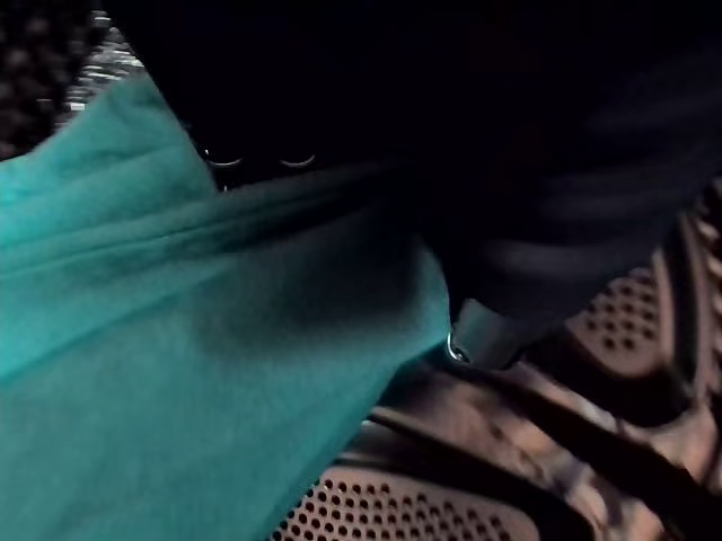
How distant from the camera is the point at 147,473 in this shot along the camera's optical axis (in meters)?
0.122

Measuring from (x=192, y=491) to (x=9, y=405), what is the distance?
74 millimetres

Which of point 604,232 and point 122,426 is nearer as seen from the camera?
point 604,232

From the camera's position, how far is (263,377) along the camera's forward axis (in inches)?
4.90

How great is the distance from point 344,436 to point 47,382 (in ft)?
0.373

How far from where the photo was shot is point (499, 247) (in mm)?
89

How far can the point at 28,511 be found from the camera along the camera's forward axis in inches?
4.34

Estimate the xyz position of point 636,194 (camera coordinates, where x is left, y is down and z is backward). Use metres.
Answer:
(-0.051, -0.017, -0.066)

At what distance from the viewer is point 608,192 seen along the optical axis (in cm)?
6.7

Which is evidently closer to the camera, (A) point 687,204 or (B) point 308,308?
(A) point 687,204

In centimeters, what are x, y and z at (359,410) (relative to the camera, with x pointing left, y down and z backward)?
(0.4, 4.9, -12.9)

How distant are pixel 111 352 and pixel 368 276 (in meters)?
0.104

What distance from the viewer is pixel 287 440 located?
126 millimetres

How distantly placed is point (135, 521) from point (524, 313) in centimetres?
14.7

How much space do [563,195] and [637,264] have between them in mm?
31

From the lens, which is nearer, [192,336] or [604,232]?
[604,232]

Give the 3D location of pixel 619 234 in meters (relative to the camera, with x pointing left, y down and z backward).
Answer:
(-0.056, -0.010, -0.076)

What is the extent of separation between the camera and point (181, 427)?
0.411ft

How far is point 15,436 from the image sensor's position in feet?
0.385

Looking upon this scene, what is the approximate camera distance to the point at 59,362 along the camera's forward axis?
0.131 metres

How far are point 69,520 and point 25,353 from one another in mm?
63
